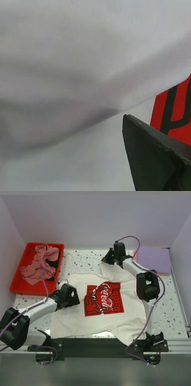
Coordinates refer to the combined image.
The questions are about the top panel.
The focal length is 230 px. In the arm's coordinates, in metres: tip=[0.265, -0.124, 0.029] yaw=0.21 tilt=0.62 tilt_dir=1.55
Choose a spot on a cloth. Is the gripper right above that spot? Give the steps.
Cloth: pixel (21, 26)
Going straight down, the gripper lands at: (50, 109)
Offset right in the image ~ -0.018 m
Offset up in the image ~ 0.058 m
Image right, in the arm's axes = (cos(yaw), sin(yaw)) = (cos(0.21), sin(0.21)) = (0.978, 0.208)
Image up, in the arm's axes = (-sin(yaw), cos(yaw)) = (-0.208, 0.978)
Move = offset right * image right + offset up * image up = -0.018 * (0.978, 0.208) + 0.058 * (-0.208, 0.978) = (-0.030, 0.053) m
Target = tip + move = (0.265, -0.124) + (-0.030, 0.053) = (0.235, -0.071) m
Distance to move = sqrt((-0.030)**2 + 0.053**2) = 0.061 m
Lined up (within 0.02 m)? 0.061 >= 0.02, so no
